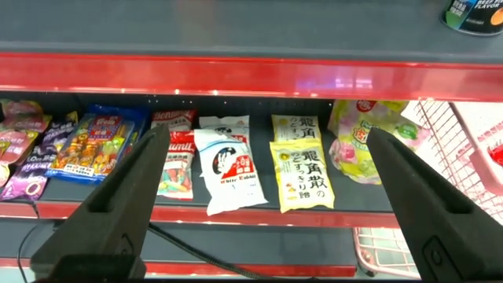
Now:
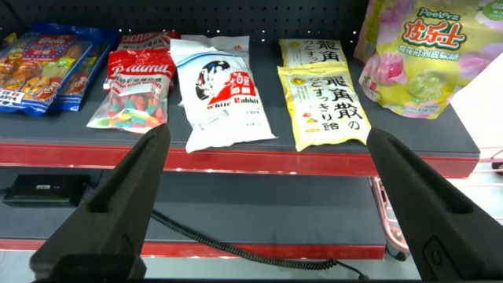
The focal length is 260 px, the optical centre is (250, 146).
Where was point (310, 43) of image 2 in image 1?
[295, 120]
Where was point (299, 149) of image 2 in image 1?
[282, 212]
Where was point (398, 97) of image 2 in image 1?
[353, 170]
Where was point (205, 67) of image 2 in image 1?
[219, 152]
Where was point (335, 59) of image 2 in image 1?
[312, 135]
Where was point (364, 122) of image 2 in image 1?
[328, 190]
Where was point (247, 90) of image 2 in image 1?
[248, 169]
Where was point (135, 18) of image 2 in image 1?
[164, 102]
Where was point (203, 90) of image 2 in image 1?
[217, 167]
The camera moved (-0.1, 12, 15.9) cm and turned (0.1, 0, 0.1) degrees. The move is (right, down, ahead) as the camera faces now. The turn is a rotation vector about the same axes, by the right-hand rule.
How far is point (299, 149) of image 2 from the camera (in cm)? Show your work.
Same point in image 1: (282, 212)
Lens distortion: small
Without the rotation = (282, 212) rotated by (-0.1, 0, -0.1) degrees = (282, 212)
Parallax in y = 212 - 149 = 63 px
Pixels from centre = 212 - 146 = 66 px
Depth = (focal length * move down - pixels from centre * move ahead) / parallax = (260 * 12 - 66 * 15.9) / 63 = (3120 - 1049.4) / 63 = 2070.6 / 63 = 32.9 cm
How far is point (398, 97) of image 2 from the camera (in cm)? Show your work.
Same point in image 1: (353, 170)
Lens distortion: small
Without the rotation = (353, 170) rotated by (-0.1, 0, -0.1) degrees = (353, 170)
Parallax in y = 170 - 97 = 73 px
Pixels from centre = 170 - 146 = 24 px
Depth = (focal length * move down - pixels from centre * move ahead) / parallax = (260 * 12 - 24 * 15.9) / 73 = (3120 - 381.6) / 73 = 2738.4 / 73 = 37.5 cm
